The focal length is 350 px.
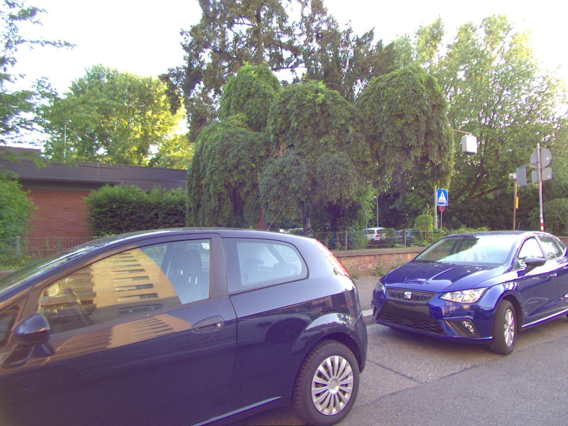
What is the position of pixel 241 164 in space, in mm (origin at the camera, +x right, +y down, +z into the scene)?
(-1178, -1296, 9733)

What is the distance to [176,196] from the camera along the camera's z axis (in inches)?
569

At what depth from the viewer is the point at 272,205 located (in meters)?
8.98

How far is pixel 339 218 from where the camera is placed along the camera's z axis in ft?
37.9

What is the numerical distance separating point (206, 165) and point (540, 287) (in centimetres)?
799

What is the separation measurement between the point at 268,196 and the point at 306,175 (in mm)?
1175

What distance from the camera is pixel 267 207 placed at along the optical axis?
356 inches

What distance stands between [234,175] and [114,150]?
35530mm

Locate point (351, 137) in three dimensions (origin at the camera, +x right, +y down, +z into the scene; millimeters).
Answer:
(1778, -1902, 9231)

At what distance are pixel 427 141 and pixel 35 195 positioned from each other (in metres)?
14.9

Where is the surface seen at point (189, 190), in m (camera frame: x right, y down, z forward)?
(-2.88, -0.67, 10.67)

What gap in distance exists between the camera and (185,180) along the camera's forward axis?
35.5ft

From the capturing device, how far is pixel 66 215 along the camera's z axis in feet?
48.9

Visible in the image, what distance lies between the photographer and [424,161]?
10.7 meters

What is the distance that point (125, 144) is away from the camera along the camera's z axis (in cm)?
4087

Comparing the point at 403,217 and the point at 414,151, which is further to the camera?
the point at 403,217

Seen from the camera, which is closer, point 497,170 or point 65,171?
point 65,171

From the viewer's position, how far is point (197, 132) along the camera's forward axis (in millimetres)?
11379

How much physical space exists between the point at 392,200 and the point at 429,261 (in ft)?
114

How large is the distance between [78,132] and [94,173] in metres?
33.3

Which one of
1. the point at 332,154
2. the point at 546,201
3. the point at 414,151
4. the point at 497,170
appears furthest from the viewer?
the point at 497,170

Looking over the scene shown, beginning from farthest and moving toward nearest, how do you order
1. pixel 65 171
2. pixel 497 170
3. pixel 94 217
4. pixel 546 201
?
pixel 497 170, pixel 546 201, pixel 65 171, pixel 94 217

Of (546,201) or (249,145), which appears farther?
(546,201)
